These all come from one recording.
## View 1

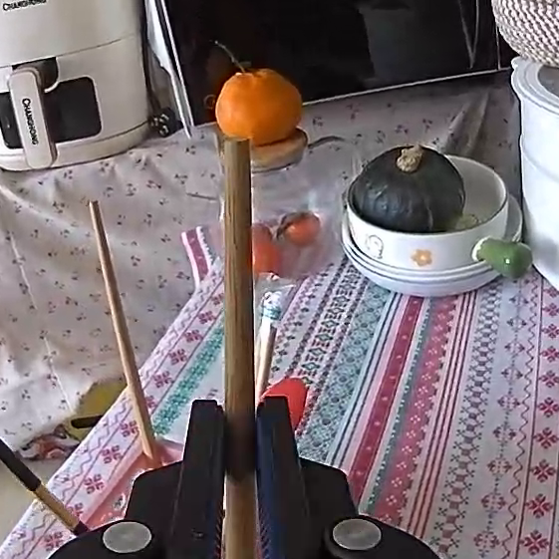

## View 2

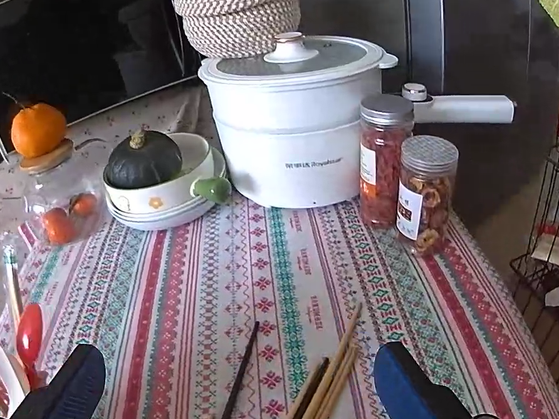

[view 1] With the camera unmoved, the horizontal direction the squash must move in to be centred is left.
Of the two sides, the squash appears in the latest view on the left.
